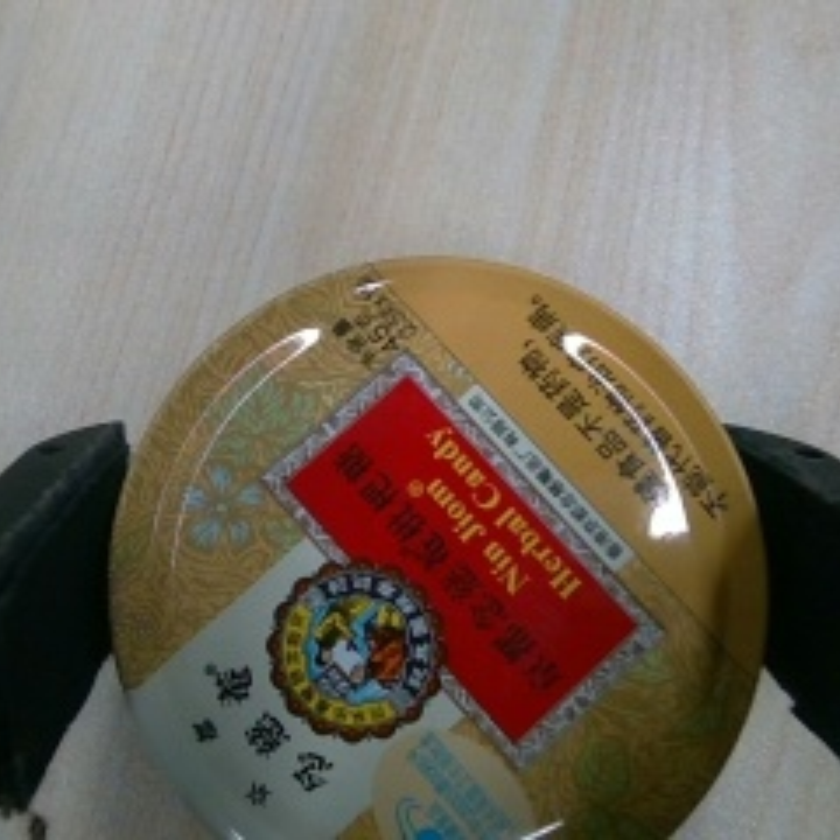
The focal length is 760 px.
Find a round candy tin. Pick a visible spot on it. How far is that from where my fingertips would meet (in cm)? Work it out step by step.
Where the fingertips would meet: pixel (415, 470), depth ≈ 11.4 cm
Round candy tin: pixel (439, 586), depth ≈ 8.1 cm
Ahead = object depth − fingertip depth = 8.1 − 11.4 = -3.3 cm
Right of the fingertips ≈ 0.0 cm
Down from the fingertips ≈ 1.0 cm
Distance = √(ahead² + right² + down²) = √((-3.3)² + 0.0² + 1.0²) = 3.4 cm
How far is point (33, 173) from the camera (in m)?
0.112
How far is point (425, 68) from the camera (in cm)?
11.4
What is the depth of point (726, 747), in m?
0.076
